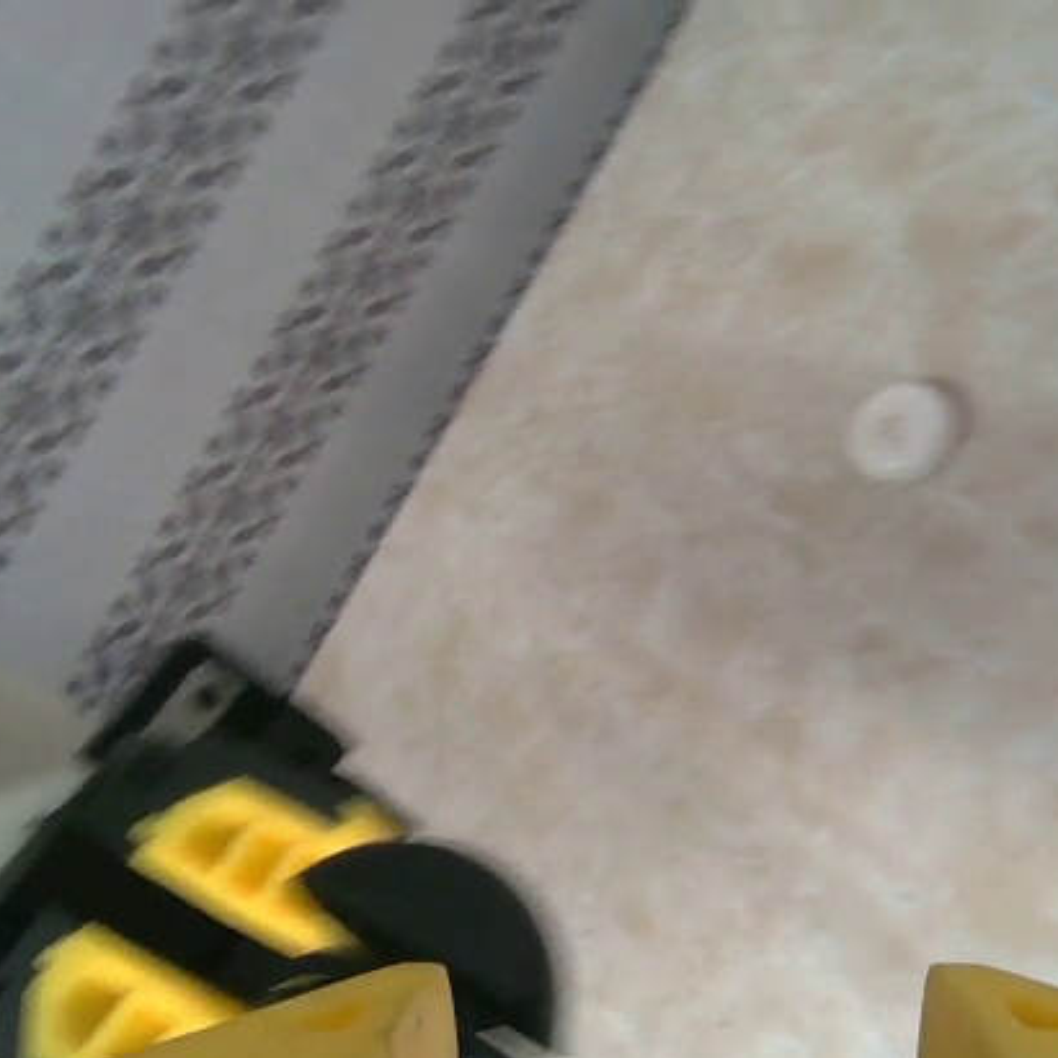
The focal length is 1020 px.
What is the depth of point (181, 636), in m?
0.68
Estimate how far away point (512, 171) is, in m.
0.72
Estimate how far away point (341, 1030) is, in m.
0.08
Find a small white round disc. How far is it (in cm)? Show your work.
Pixel: (901, 432)
Endpoints: (845, 429), (968, 429)
Apparent span = 968 - 845 = 123 px
Actual span ≈ 5.6 cm
Depth = focal length × actual span / apparent span = 1020 × 5.6 / 123 = 46.4 cm
